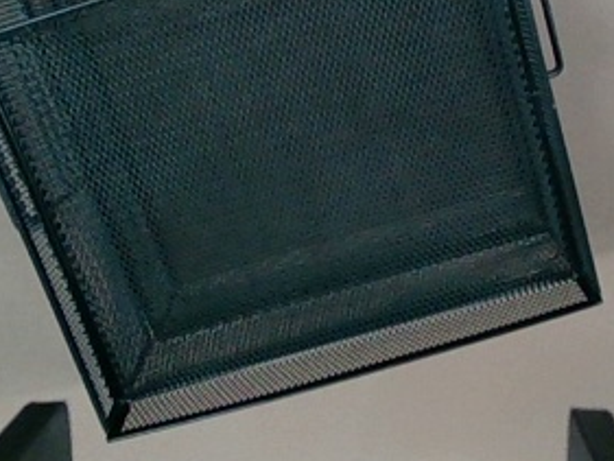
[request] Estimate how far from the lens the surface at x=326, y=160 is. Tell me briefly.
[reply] I'd estimate 52 centimetres.
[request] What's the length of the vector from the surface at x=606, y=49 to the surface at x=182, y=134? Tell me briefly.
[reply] Roughly 27 centimetres.
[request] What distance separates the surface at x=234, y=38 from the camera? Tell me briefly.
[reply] Maybe 50 centimetres.
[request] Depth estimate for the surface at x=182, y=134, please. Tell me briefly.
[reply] Around 52 centimetres.
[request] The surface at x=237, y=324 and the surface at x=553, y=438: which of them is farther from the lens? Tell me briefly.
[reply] I'd go with the surface at x=553, y=438.
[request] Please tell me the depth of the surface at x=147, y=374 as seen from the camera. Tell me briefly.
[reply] 47 centimetres from the camera.
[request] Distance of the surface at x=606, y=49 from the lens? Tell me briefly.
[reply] 50 centimetres.
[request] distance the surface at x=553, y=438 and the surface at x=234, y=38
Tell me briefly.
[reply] Approximately 35 centimetres.
